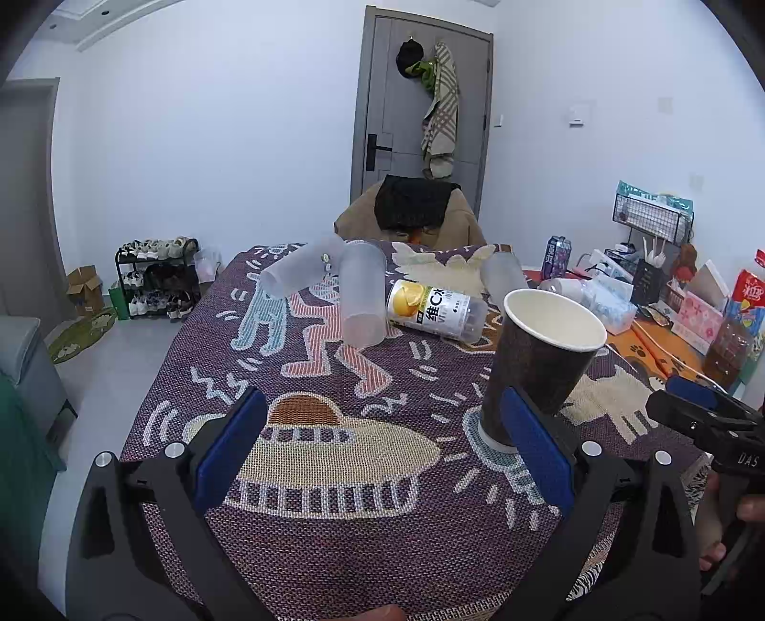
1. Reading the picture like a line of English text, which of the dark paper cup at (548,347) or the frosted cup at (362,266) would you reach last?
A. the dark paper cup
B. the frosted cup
A. the dark paper cup
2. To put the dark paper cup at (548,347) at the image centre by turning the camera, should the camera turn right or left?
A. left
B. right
B. right
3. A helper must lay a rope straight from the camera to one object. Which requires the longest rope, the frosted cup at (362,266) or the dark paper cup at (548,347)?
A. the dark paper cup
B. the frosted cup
B. the frosted cup
